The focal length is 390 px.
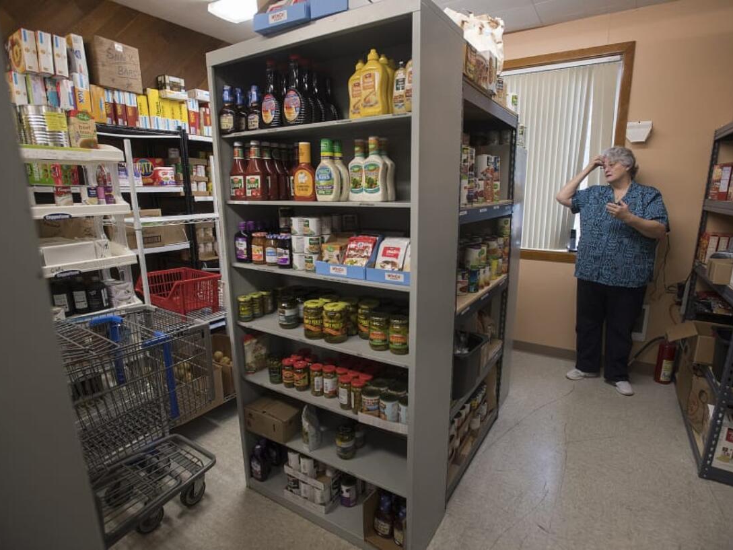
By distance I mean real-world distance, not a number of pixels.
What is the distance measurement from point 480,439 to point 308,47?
2355 millimetres

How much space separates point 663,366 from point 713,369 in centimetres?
103

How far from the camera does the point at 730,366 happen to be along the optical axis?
1.95 meters

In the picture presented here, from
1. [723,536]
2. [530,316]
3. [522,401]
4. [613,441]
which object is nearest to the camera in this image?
[723,536]

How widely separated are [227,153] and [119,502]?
168cm

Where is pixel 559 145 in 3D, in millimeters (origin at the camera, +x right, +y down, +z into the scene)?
(1717, -1154, 3436)

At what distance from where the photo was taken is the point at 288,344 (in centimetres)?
231

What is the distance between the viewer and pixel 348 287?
2.08m

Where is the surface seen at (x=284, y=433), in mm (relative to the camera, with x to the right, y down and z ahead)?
(-405, 787, 1958)

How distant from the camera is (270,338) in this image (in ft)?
7.19

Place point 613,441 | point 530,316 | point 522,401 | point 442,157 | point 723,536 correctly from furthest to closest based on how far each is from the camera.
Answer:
point 530,316
point 522,401
point 613,441
point 723,536
point 442,157

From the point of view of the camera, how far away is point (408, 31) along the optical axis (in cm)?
148

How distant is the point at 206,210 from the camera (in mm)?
4066

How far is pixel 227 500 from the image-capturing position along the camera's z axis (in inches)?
81.3

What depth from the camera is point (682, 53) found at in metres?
2.84

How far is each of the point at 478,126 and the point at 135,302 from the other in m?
2.31

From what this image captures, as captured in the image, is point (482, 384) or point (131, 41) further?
point (131, 41)

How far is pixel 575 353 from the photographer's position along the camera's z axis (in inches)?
143

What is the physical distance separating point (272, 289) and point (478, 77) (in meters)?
1.47

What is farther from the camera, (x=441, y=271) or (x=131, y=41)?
(x=131, y=41)

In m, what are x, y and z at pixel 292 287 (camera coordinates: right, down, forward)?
(-0.39, 0.07, 2.07)

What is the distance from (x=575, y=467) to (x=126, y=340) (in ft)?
8.19
